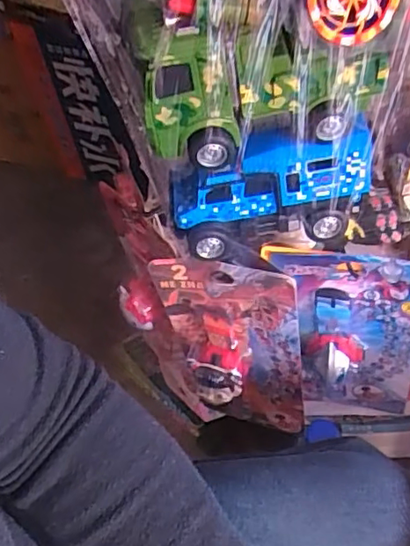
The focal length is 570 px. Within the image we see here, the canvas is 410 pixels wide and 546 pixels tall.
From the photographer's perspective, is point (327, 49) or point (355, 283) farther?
point (355, 283)

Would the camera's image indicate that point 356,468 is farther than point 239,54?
Yes

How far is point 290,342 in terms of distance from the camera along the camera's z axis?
0.543 metres

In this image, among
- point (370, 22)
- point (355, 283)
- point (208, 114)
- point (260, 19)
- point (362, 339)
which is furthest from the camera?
point (362, 339)

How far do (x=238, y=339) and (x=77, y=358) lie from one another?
0.922 ft

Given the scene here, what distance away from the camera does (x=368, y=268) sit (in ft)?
1.602

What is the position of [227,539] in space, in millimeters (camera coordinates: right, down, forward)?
(12, 146, 302)

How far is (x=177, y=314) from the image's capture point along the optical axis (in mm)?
582

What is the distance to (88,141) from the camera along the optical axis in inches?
48.40

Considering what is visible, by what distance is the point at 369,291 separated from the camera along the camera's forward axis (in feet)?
1.686

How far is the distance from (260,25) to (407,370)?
0.408 meters

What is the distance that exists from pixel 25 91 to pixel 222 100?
0.992m

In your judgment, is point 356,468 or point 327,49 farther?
point 356,468

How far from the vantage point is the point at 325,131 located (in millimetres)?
363

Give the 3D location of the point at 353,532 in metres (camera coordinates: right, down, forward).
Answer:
(0.100, 0.175, 0.370)

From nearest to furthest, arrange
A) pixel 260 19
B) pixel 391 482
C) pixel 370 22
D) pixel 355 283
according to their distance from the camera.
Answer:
pixel 370 22
pixel 260 19
pixel 391 482
pixel 355 283

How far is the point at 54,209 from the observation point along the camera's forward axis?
1.390m

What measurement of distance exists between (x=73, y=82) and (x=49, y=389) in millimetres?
936

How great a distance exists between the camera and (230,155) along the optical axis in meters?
0.376

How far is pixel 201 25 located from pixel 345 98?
0.316ft

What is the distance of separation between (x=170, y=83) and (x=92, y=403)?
0.630ft

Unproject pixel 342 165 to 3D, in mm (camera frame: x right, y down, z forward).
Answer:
(91, -70, 382)

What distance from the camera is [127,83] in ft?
1.165
